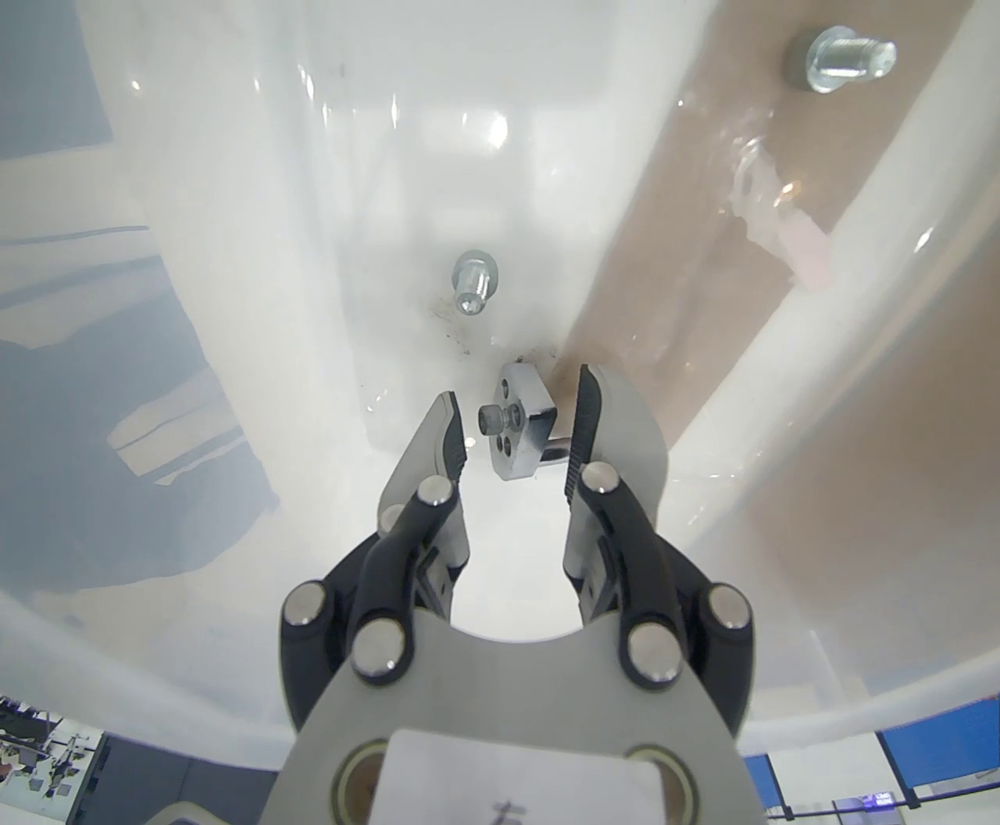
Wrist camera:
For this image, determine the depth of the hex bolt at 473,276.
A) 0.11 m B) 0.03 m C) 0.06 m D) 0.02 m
A

